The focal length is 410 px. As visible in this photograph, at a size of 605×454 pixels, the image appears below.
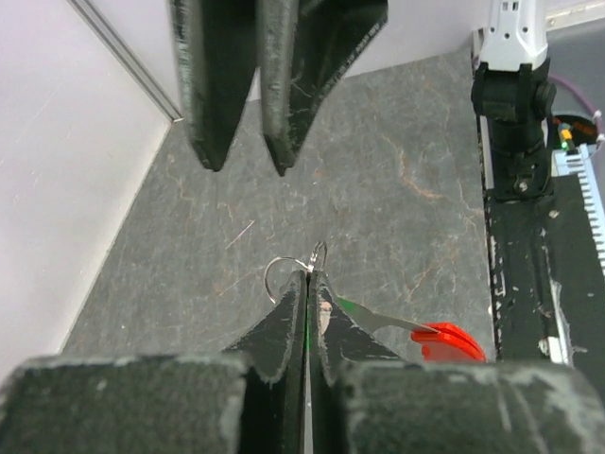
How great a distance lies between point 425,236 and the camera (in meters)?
0.557

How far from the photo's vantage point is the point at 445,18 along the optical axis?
73.6 centimetres

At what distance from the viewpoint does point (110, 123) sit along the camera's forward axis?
2.952ft

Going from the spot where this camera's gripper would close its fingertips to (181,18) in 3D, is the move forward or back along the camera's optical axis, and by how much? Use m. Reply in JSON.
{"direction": "back", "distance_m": 0.045}

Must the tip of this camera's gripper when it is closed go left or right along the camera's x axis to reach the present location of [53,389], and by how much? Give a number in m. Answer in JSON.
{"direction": "left", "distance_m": 0.022}

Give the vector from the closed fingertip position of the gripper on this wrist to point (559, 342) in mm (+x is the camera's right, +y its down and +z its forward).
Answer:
(268, 103, 270)

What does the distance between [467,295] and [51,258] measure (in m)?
0.715

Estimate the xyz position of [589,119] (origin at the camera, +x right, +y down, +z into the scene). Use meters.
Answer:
(0.397, -0.148, 0.549)

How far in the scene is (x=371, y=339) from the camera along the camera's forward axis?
86mm

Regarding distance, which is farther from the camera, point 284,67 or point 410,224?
point 410,224

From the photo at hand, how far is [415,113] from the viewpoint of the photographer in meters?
0.701

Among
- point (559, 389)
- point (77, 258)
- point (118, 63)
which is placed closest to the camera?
point (559, 389)

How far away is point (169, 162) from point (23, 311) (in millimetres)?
409

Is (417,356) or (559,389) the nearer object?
(559,389)

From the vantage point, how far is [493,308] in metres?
0.469

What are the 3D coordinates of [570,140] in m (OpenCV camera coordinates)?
(0.369, -0.119, 0.548)

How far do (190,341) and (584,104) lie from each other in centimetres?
67.1

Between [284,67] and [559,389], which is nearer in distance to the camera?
[559,389]

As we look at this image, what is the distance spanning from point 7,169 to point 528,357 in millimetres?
830

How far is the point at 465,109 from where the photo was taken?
66.0 cm

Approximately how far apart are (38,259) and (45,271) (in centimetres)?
2.6

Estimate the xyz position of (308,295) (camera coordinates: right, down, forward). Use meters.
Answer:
(0.002, 0.020, 0.122)

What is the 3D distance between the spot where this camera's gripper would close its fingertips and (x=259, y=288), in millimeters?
484

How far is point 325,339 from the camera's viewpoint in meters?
0.087

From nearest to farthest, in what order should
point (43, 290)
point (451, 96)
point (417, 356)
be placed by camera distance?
point (417, 356), point (451, 96), point (43, 290)

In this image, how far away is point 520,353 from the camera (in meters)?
0.429

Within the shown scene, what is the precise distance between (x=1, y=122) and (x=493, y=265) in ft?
2.652
